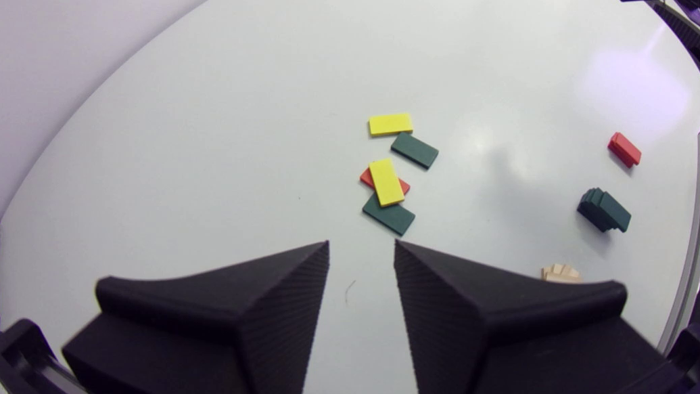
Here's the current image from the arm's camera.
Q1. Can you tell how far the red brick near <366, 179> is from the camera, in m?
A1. 0.275 m

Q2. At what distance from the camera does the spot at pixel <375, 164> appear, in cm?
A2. 27.3 cm

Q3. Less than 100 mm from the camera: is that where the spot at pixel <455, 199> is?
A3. no

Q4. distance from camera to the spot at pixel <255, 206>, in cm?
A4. 28.2 cm

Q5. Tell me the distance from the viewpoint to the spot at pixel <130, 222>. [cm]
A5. 28.9 cm

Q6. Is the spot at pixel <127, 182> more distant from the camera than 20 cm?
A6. yes

